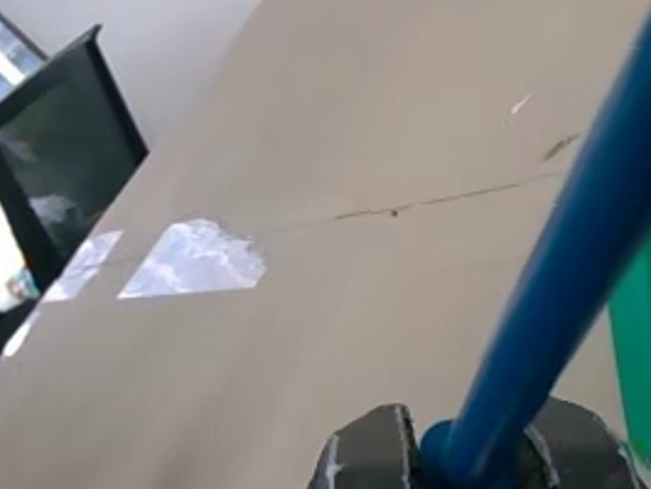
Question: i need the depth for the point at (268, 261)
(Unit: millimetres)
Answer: 458 millimetres

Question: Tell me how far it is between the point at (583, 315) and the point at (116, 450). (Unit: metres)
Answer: 0.395 metres

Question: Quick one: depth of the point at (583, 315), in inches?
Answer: 2.5 inches

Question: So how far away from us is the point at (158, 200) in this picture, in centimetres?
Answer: 65.8 centimetres

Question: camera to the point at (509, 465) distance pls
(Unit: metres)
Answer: 0.075 metres

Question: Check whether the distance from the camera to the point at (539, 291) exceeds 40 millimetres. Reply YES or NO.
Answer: YES

